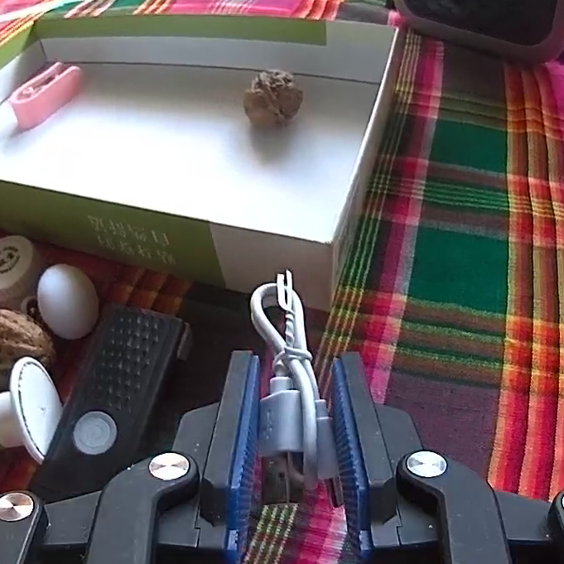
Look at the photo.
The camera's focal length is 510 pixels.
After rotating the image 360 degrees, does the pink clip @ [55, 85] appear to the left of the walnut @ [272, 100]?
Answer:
Yes.
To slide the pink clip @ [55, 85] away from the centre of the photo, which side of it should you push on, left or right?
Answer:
Right.
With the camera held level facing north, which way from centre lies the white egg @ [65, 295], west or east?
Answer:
West.
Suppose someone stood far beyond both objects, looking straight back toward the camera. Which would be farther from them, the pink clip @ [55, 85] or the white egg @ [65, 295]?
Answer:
The white egg.
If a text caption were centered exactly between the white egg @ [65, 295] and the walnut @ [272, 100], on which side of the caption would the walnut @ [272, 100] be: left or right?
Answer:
Right.
